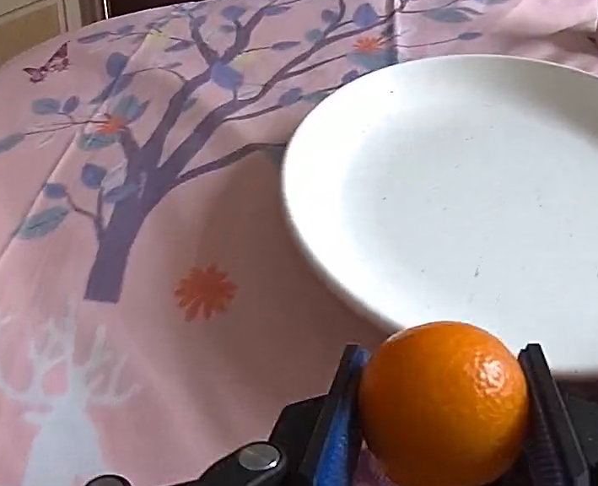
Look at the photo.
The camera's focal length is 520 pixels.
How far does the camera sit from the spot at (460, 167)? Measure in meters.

Approximately 0.292 meters

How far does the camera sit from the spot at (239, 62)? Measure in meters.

Approximately 0.443 meters

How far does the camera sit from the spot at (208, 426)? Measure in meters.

Approximately 0.210 meters

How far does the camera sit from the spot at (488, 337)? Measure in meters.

Approximately 0.101 meters

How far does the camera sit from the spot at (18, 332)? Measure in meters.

Approximately 0.255 meters

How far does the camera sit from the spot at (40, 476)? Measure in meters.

Approximately 0.197 meters

